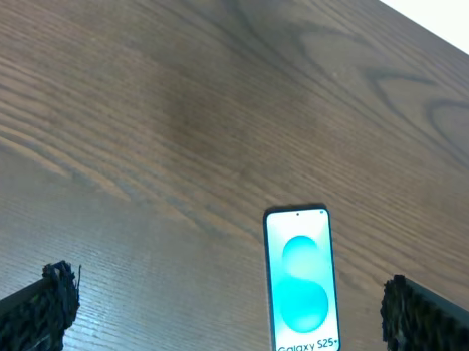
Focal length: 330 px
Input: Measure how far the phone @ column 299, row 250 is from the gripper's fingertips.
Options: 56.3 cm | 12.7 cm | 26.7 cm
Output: 26.7 cm
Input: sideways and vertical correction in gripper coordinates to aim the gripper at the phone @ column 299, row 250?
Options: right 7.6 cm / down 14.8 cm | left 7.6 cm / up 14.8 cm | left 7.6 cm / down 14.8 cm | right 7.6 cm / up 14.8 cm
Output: right 7.6 cm / down 14.8 cm
